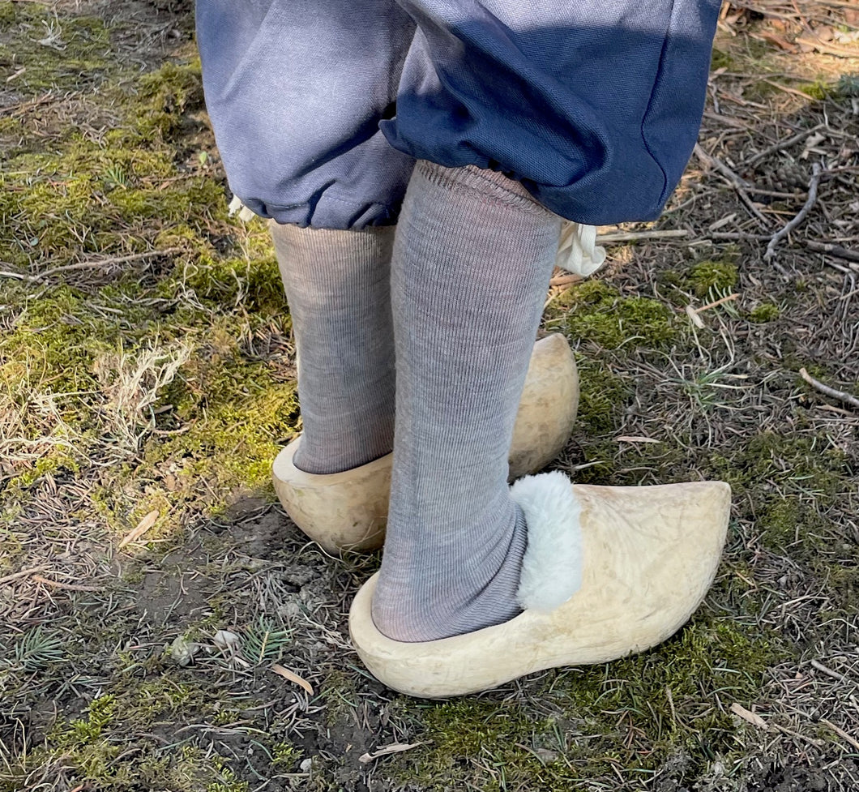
Estimate how far from the lens the pale wooden clog at (606, 605) is.
[1] 0.290 m
[2] 0.700 m
[3] 0.450 m
[4] 1.088 m
Answer: [4] 1.088 m
Before I go further, how long is the pale wooden clog at (606, 605)?
[1] 0.762 m
[2] 0.299 m
[3] 0.477 m
Answer: [2] 0.299 m
Based on this photo, what's the distance between the ribbed knit sock at (459, 399) and the pale wooden clog at (606, 605)?
[1] 1.020 m
[2] 0.491 m
[3] 0.236 m
[4] 0.114 m
Answer: [3] 0.236 m
The ribbed knit sock at (459, 399) — depth?
[1] 8.639 m
[2] 2.002 m
[3] 0.964 m
[4] 4.159 m
Answer: [3] 0.964 m
